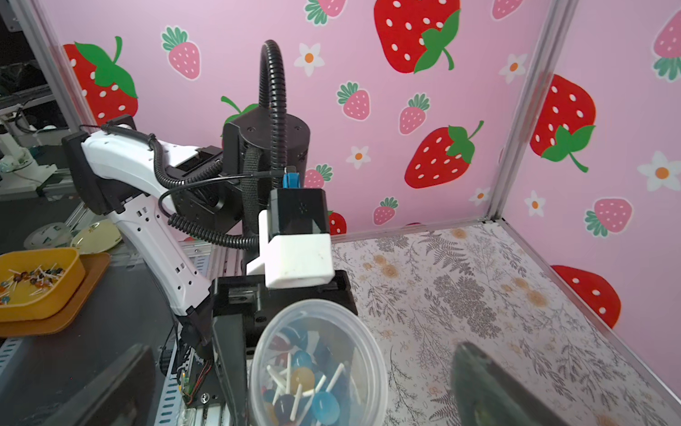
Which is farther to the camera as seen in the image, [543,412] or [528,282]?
[528,282]

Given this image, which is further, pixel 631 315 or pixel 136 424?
pixel 631 315

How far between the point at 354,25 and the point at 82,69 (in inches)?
21.96

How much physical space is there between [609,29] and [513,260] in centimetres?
47.4

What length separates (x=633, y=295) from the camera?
25.84 inches

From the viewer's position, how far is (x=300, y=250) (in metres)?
0.160

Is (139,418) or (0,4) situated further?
(0,4)

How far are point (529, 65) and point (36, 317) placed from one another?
1225 mm

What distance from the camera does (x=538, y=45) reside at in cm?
71.5

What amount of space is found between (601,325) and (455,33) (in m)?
0.622

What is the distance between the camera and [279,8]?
1.832ft

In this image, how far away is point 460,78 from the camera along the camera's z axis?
0.729 m

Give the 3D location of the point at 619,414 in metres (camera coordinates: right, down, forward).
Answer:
(0.435, 0.295, 0.574)

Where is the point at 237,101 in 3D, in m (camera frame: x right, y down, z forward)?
(-0.230, -0.231, 0.639)

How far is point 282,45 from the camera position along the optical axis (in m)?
0.598

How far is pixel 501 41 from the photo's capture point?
700 millimetres

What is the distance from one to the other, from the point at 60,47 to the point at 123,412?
0.731 metres

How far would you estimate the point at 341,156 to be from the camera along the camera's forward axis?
0.776 meters

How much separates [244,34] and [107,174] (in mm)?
374

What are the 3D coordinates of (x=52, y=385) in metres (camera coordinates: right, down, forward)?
(-0.546, 0.305, 0.531)

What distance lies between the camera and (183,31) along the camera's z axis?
0.538m
